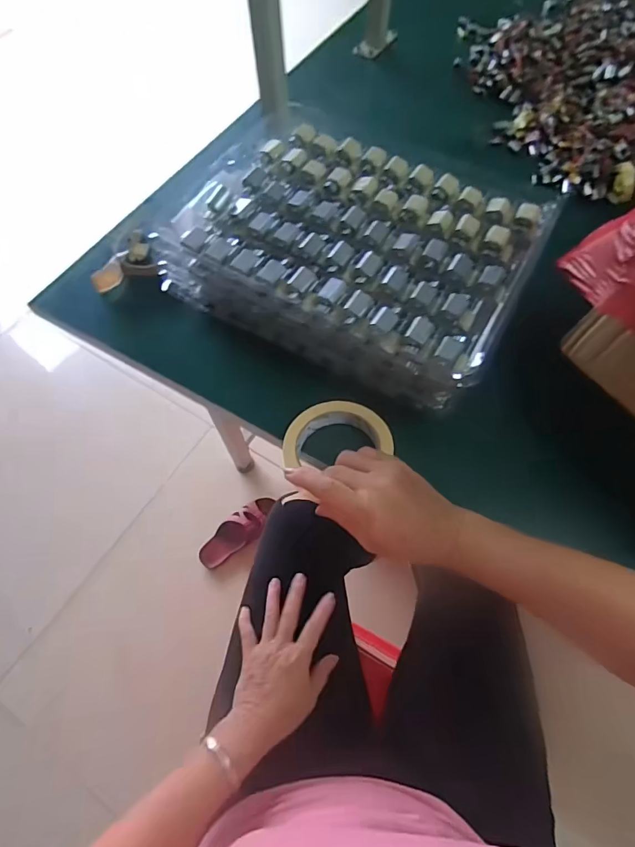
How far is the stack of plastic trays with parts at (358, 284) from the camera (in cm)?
48.1
